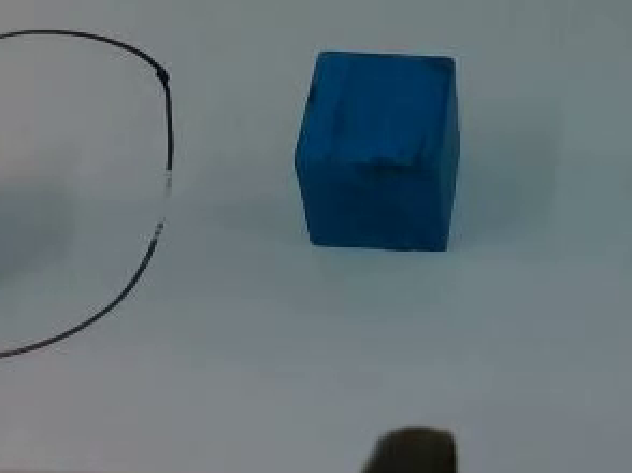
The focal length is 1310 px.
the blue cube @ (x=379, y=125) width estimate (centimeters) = 5.8
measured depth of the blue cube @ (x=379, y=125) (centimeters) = 43.9
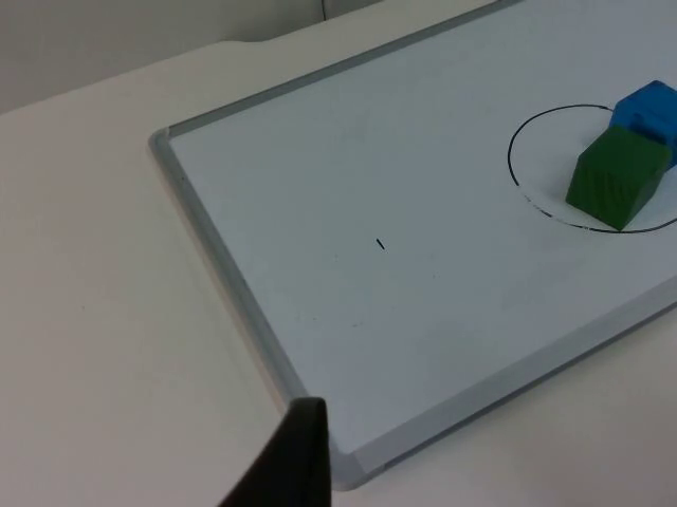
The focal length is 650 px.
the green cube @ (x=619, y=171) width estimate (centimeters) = 6.4
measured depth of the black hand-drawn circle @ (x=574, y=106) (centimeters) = 59.2
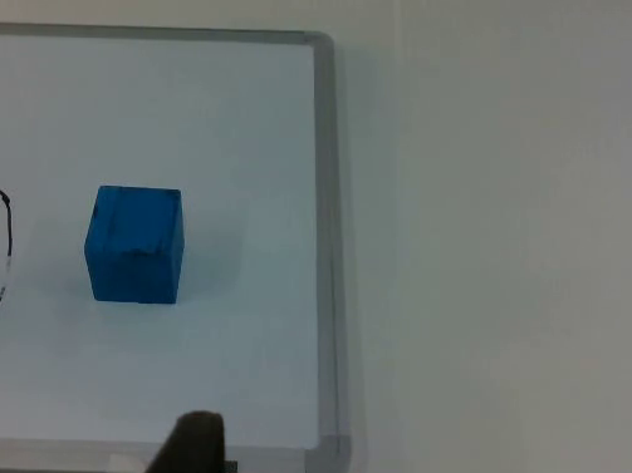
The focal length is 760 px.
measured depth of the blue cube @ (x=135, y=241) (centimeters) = 42.7
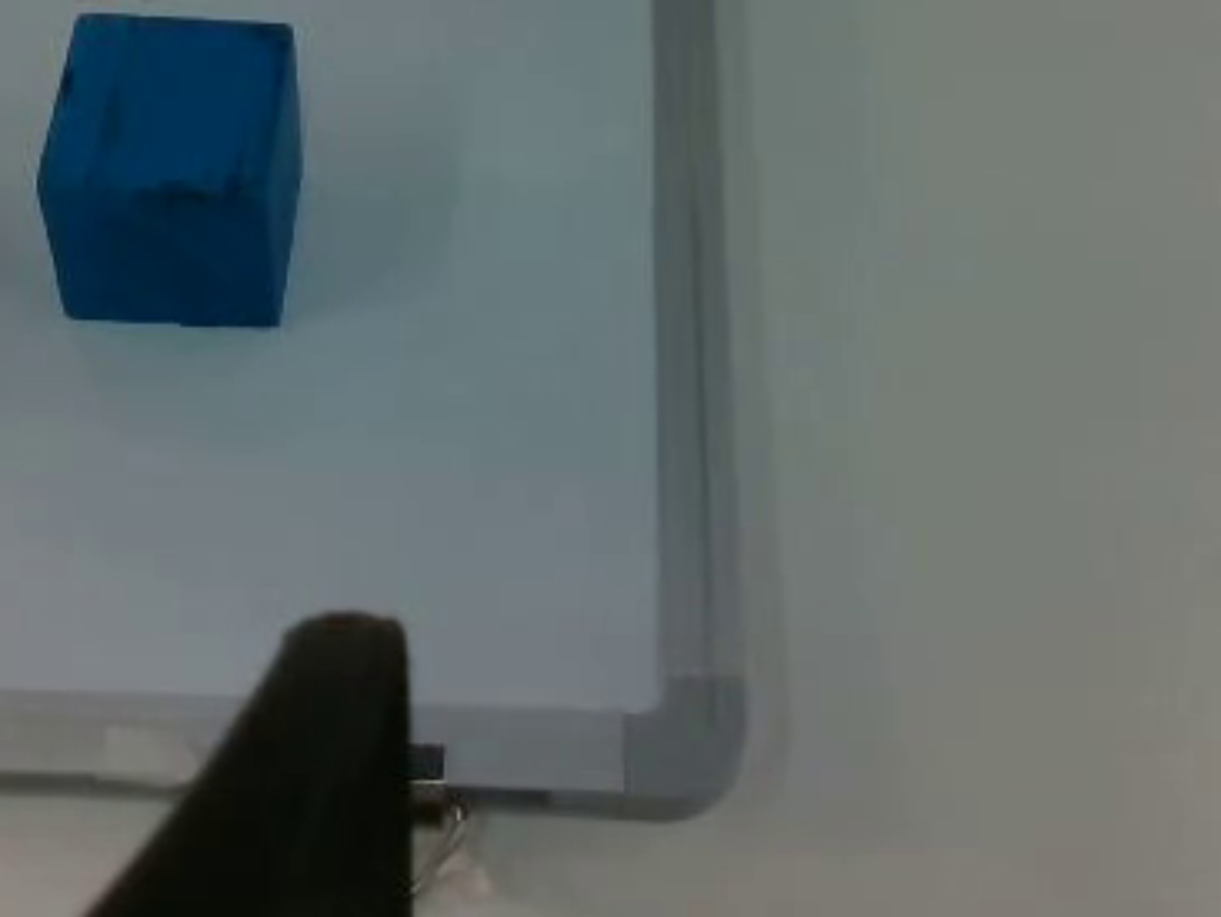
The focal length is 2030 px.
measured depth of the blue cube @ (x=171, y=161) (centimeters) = 42.7
